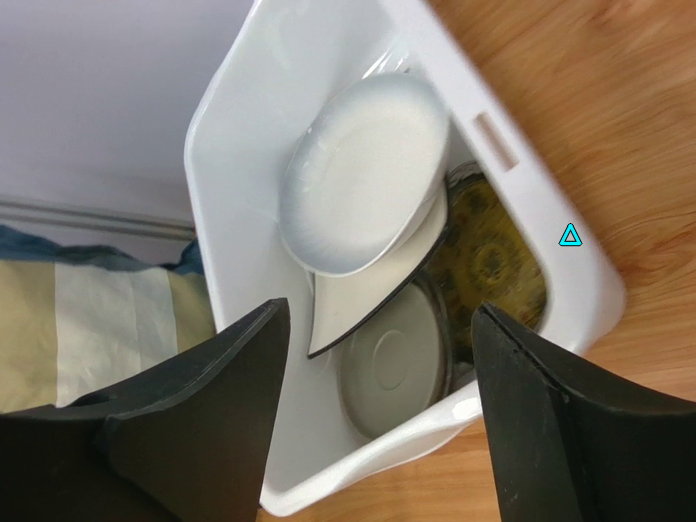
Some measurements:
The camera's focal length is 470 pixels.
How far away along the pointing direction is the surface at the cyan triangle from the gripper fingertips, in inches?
approx. 2 inches

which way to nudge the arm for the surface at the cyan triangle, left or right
right

